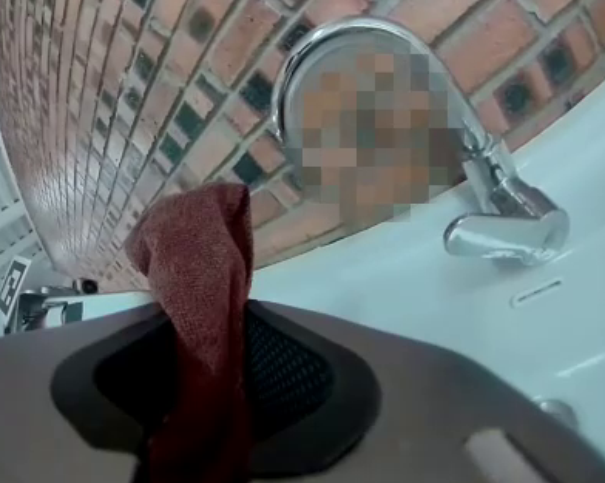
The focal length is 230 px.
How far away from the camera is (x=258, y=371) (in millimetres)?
102

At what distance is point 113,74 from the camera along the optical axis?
9.87 inches

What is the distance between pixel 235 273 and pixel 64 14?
0.626 m

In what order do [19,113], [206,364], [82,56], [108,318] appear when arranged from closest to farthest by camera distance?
[108,318] → [206,364] → [82,56] → [19,113]

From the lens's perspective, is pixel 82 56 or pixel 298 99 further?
pixel 82 56

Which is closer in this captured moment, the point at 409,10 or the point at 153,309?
the point at 153,309

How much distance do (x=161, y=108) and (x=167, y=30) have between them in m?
0.128

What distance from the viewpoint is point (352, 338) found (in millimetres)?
86

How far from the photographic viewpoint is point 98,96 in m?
0.288

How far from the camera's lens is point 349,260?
0.357 metres

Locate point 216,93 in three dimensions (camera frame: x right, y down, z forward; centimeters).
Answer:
(-10.5, -19.6, 25.2)

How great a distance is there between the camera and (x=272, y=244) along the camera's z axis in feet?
1.383

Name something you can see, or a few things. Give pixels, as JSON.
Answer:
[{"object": "faucet", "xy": [502, 222]}]

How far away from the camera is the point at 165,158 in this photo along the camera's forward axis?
13.94 inches

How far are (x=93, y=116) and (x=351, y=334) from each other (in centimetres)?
60.9

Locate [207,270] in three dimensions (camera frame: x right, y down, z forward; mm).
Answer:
(-38, 13, 91)

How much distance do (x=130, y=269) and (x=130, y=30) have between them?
918mm

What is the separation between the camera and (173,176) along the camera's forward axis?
380 millimetres
